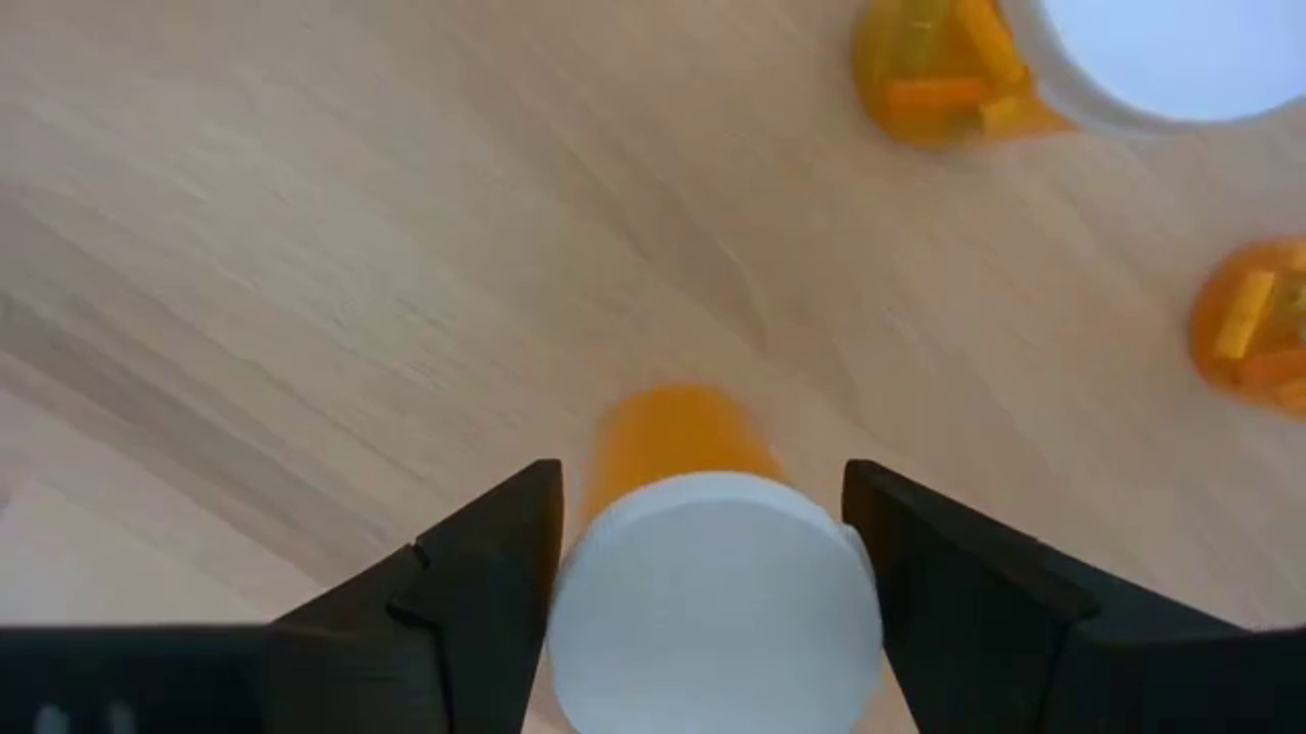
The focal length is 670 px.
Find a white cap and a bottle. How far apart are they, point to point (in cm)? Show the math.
White cap: at (715, 618), depth ≈ 8.4 cm
Bottle: at (1194, 74), depth ≈ 7.5 cm
Difference across the image ≈ 8.4 cm
Depth difference = 8.4 - 7.5 = 0.9 cm
Straight-line distance = sqrt(difference across the image^2 + depth difference^2) = sqrt(8.4^2 + 0.9^2) = 8.4 cm
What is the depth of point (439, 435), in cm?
15.4
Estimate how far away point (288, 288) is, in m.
0.145
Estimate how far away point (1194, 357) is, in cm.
15.1
